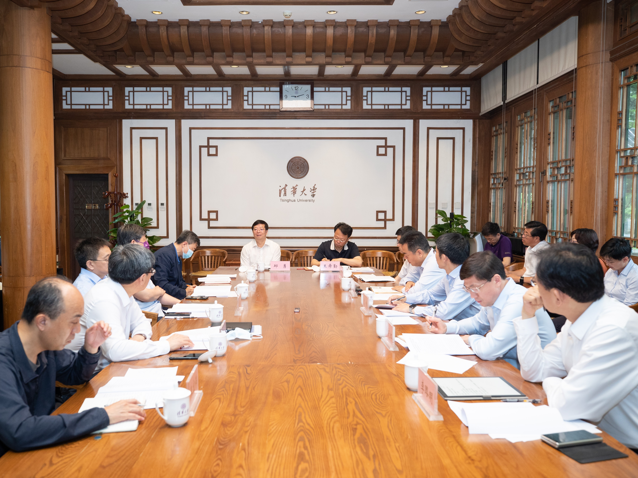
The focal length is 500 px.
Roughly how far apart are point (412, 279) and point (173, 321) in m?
2.40

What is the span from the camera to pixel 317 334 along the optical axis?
8.91 ft

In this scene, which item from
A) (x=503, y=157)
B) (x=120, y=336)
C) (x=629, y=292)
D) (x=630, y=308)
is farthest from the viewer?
(x=503, y=157)

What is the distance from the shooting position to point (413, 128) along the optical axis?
24.8 feet

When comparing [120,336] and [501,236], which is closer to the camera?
[120,336]

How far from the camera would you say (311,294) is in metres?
3.96

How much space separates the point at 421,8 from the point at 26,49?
12.8 feet

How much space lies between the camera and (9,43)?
415 centimetres

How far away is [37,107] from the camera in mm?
4233

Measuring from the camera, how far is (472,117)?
7573 millimetres

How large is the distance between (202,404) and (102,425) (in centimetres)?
34

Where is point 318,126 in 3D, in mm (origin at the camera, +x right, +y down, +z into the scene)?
(-16, -1706, 7561)

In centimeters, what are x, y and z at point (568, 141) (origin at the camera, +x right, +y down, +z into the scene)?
(265, -103, 542)

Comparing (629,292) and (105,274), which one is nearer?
(105,274)

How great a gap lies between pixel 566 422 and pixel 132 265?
6.33 feet

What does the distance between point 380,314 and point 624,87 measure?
3.15 m

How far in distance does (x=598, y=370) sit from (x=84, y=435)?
1.56 meters

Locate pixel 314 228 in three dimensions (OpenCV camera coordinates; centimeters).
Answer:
(-8, -16, 770)

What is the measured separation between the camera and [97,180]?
7.51 m

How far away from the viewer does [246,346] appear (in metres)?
2.44

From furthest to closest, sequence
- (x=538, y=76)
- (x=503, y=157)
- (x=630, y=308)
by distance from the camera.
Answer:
1. (x=503, y=157)
2. (x=538, y=76)
3. (x=630, y=308)

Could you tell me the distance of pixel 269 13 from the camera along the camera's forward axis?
550cm

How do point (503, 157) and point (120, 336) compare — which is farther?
point (503, 157)
